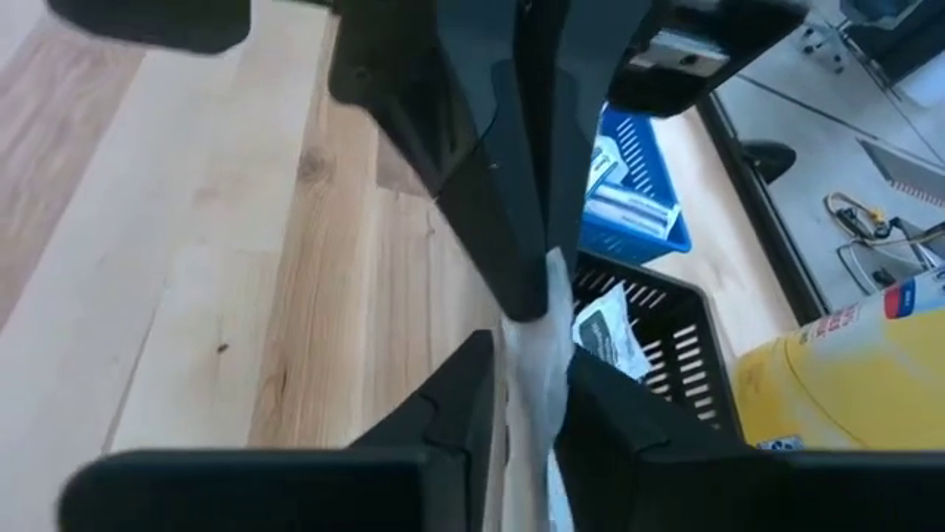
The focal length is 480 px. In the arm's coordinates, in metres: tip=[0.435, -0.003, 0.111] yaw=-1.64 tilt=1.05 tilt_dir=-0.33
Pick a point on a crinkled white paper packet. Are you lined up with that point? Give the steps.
Crinkled white paper packet: at (535, 349)
Going straight down, the gripper lands at: (382, 472)
Gap right in the image ≈ -0.008 m (measured in the arm's xy plane; from this camera angle, the point appears right of the landing spot)
Gap up in the image ≈ -0.010 m (measured in the arm's xy plane; from this camera angle, the point appears above the landing spot)
Image right, in the arm's axes = (cos(yaw), sin(yaw)) = (cos(-1.64), sin(-1.64)) = (-0.069, -0.998)
Image up, in the arm's axes = (-sin(yaw), cos(yaw)) = (0.998, -0.069)
Move = gap right · image right + gap up · image up = -0.008 · (-0.069, -0.998) + (-0.010) · (0.998, -0.069) = (-0.009, 0.009) m
Goal = tip + move = (0.435, -0.003) + (-0.009, 0.009) = (0.426, 0.006) m
Distance to move = √((-0.009)² + 0.009²) = 0.013 m
Lined up (within 0.02 m)? 0.013 < 0.02, so yes
